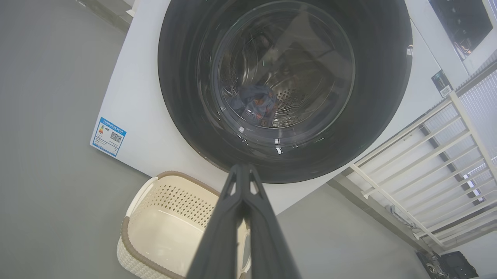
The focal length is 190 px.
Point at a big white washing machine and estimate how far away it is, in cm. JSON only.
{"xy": [263, 82], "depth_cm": 45.5}
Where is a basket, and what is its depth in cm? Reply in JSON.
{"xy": [173, 204], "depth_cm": 52.1}
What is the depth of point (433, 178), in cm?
127.0
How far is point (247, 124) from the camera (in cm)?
49.0
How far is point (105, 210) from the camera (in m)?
0.432
